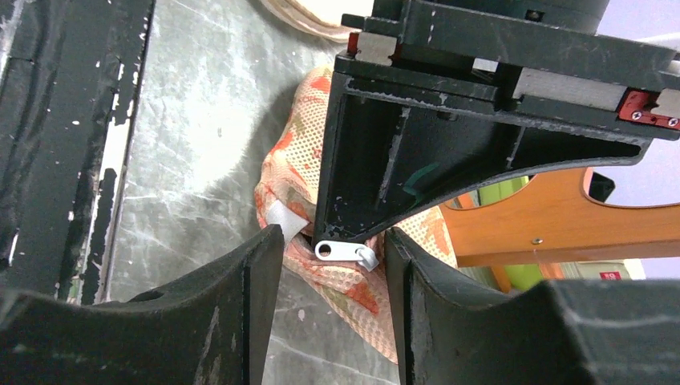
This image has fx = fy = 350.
Q: depth of the surface at 627,44
Reply in plain English.
A: The camera is separated from the surface at 627,44 by 8.4 centimeters.
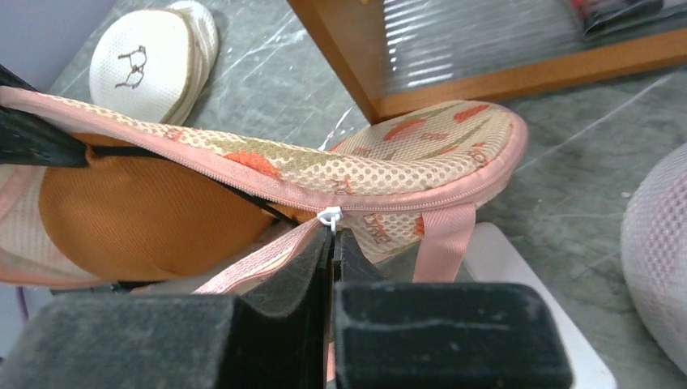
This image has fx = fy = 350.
Q: depth of the surface at 351,121
Reply in plain English.
A: The camera is separated from the surface at 351,121 by 31.2 centimeters.
